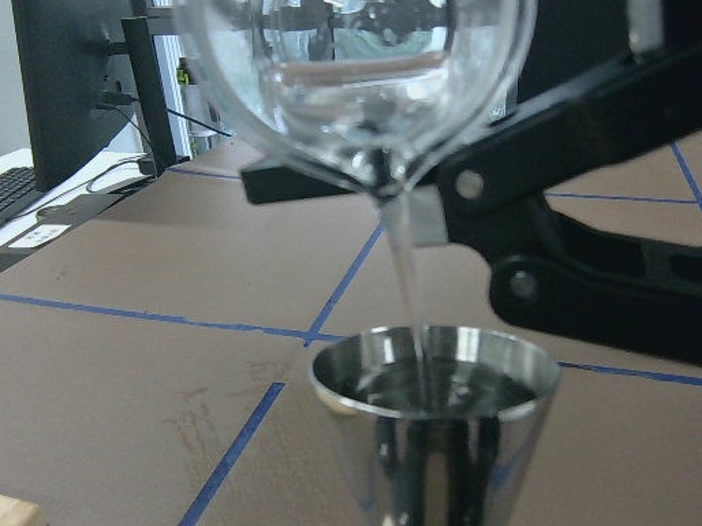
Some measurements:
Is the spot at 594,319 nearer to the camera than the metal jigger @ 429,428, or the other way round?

spot at 594,319

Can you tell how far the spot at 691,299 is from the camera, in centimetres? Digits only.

11.2

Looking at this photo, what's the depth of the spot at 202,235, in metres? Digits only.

0.816

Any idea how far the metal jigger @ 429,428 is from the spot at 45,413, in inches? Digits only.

17.4

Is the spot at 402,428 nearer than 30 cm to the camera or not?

Yes

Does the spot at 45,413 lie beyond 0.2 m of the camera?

Yes

